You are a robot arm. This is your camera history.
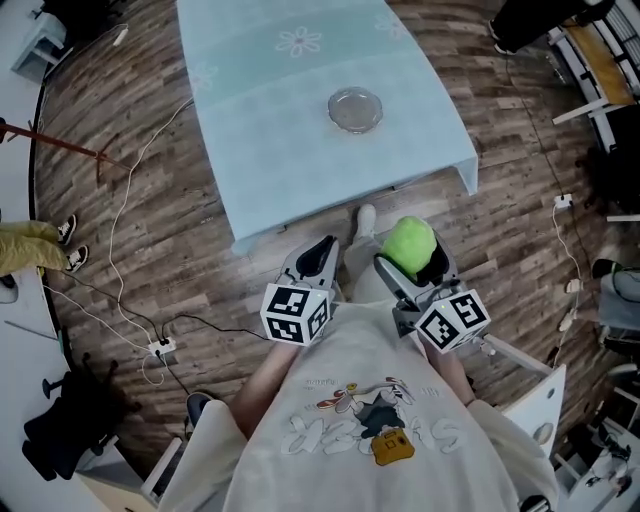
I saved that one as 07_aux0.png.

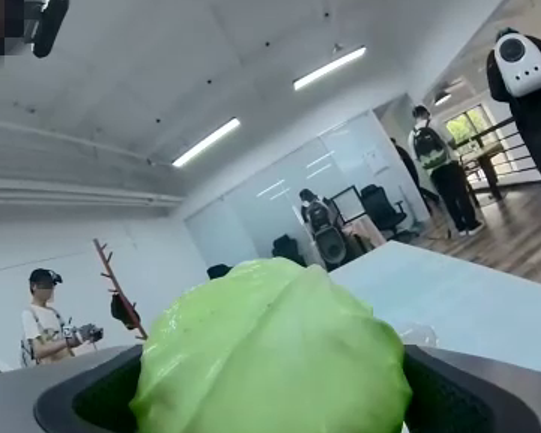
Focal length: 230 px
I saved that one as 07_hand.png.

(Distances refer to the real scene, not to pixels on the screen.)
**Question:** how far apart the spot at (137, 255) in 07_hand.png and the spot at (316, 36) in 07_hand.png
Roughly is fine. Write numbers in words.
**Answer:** Four hundred forty-four centimetres.

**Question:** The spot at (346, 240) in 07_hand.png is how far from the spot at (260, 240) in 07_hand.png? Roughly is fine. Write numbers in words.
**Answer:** One hundred seventy-four centimetres.

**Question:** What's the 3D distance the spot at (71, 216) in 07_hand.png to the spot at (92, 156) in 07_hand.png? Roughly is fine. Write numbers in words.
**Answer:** Ninety centimetres.

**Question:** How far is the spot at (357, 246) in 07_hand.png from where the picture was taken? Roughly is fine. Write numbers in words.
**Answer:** Three hundred fourteen centimetres.

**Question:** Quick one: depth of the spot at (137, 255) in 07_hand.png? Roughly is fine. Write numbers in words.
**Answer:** Three hundred four centimetres.

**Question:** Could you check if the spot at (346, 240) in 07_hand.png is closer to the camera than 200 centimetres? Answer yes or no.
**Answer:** No.

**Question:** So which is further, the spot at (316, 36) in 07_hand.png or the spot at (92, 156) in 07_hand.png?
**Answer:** The spot at (316, 36) in 07_hand.png.

